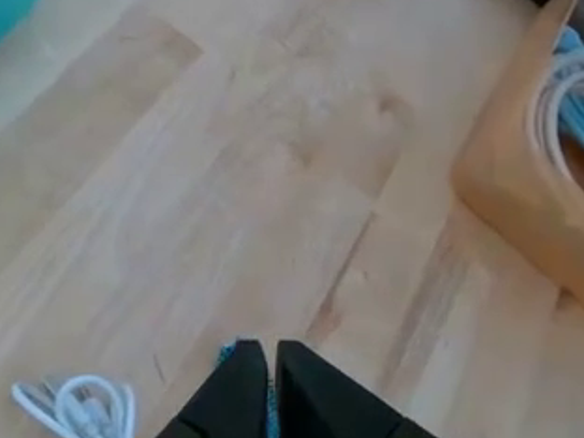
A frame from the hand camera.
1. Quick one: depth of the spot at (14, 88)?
around 302 millimeters
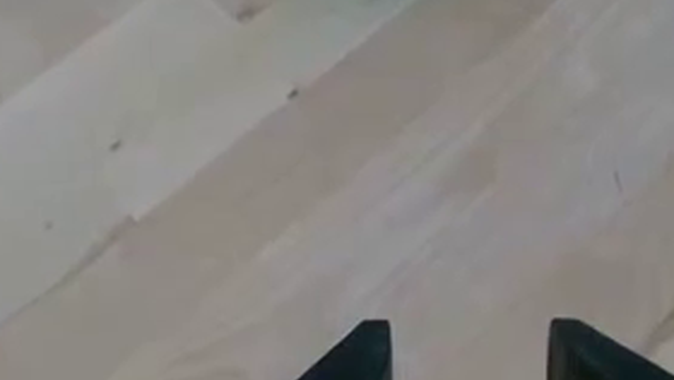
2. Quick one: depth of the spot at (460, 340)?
around 326 millimeters
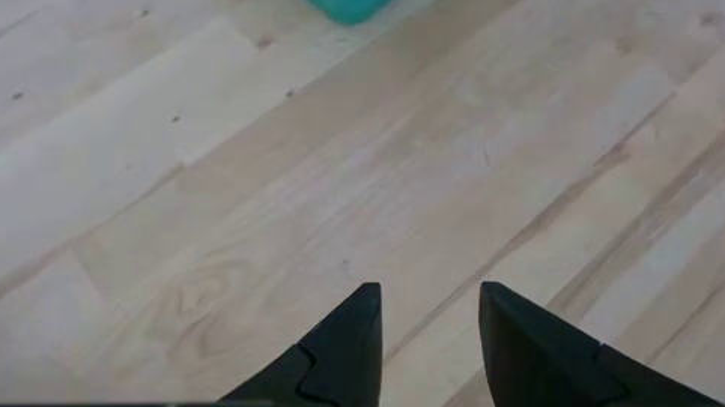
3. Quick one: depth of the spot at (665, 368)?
around 309 millimeters
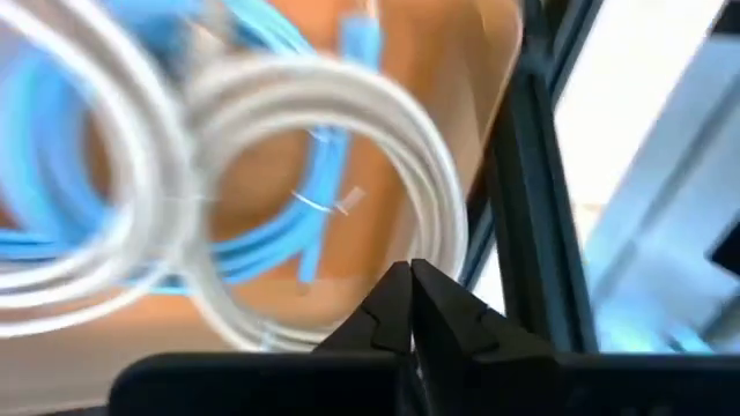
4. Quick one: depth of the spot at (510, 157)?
around 146 millimeters
